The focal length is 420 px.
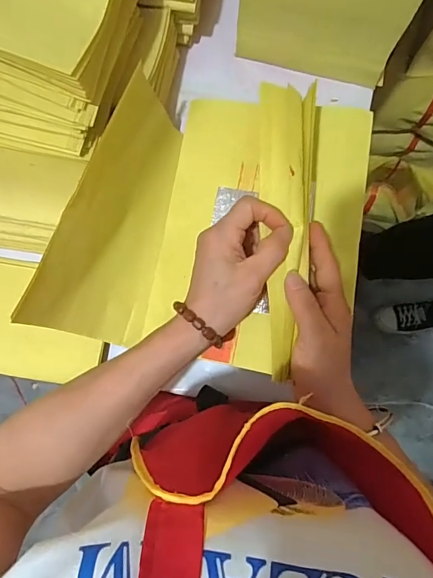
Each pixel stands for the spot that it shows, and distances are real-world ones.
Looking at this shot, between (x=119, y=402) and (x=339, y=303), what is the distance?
0.177m

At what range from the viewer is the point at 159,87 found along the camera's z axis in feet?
1.385

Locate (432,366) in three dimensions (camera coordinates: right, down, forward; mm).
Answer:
(669, 240, 1316)

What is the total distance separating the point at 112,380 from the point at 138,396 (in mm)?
23

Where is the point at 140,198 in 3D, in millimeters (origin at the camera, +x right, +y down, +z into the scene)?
(-78, -93, 436)

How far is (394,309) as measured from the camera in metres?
1.291

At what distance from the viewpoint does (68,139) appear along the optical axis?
351mm

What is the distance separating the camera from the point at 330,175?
380 millimetres

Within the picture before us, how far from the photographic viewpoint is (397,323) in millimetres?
1290

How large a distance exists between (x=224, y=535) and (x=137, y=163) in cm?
33.4

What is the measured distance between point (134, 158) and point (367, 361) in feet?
3.793

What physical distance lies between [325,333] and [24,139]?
0.294 metres

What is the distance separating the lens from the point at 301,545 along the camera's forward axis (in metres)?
0.182

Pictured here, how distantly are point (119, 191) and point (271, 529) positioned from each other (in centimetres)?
31.6

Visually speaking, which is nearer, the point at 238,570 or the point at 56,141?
the point at 238,570

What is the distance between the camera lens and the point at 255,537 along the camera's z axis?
183 mm

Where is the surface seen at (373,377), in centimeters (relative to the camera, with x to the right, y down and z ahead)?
(49.3, 27.8, 134.0)

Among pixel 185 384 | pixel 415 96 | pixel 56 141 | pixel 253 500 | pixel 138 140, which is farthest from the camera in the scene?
pixel 415 96

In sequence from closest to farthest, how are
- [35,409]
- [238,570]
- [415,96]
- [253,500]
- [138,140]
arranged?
[238,570] → [253,500] → [35,409] → [138,140] → [415,96]

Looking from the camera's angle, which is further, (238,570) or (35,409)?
(35,409)

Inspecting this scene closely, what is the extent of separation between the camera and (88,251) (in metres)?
0.393

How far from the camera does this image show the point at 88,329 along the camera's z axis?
41.3 centimetres

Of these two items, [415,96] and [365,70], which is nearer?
[365,70]
